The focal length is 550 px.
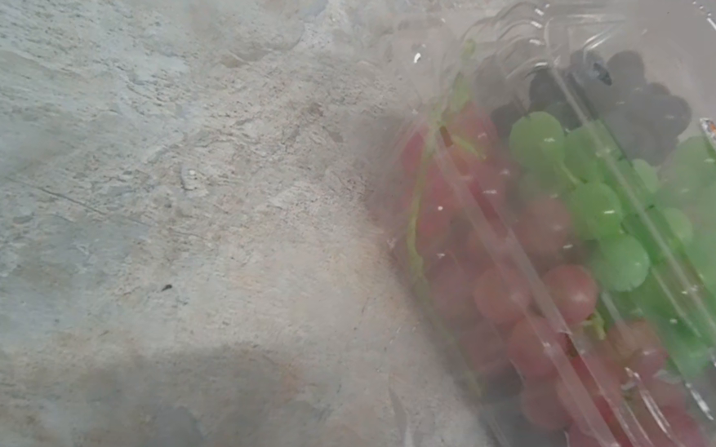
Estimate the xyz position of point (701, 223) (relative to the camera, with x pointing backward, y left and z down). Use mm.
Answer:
(-173, -116, 0)

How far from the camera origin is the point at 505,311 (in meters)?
0.160

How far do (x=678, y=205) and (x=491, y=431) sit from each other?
96 millimetres

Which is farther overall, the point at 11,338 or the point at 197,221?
the point at 197,221

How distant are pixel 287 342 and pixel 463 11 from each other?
0.697 ft

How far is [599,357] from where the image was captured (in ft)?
0.494

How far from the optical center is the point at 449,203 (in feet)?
0.566

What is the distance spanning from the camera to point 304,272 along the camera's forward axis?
0.179m

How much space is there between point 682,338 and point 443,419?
0.257 ft

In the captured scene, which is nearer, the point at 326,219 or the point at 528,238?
the point at 528,238

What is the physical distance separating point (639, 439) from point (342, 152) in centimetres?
13.4

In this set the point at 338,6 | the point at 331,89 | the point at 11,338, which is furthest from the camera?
the point at 338,6

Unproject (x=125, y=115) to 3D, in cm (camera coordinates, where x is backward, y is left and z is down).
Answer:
(-17.5, 6.9, -3.1)

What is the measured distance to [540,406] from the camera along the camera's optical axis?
158 mm

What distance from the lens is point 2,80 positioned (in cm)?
16.3

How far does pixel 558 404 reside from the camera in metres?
0.154

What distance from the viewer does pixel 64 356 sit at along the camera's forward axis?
139 mm

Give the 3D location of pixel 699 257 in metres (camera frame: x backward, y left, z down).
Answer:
(-0.166, -0.111, 0.011)

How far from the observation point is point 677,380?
0.150 m

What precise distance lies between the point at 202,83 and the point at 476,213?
0.334 ft

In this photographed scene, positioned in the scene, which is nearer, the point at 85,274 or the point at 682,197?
the point at 85,274

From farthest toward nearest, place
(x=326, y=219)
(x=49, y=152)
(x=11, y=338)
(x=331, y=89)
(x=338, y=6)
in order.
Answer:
(x=338, y=6) > (x=331, y=89) > (x=326, y=219) > (x=49, y=152) > (x=11, y=338)

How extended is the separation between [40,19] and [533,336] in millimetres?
172
